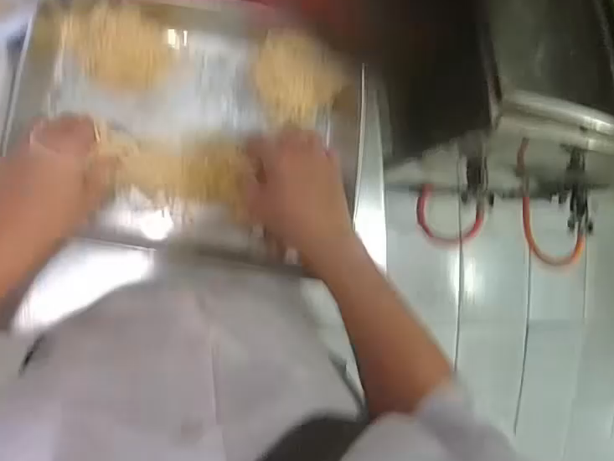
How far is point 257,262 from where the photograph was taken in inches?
22.02

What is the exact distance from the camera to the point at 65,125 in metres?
0.375

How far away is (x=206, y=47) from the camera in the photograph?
0.562 meters

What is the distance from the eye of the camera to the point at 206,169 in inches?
20.73

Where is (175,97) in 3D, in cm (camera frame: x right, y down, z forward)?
(-13.3, -14.4, 53.3)

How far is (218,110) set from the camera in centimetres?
54.9

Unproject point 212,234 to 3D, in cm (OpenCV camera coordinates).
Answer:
(-9.9, 0.4, 53.3)

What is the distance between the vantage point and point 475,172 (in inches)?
40.83

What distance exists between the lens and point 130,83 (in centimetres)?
51.9

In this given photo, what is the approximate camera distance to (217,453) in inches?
8.24

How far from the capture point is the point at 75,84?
511mm

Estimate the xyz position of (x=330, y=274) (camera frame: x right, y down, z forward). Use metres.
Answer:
(0.020, 0.036, 0.441)
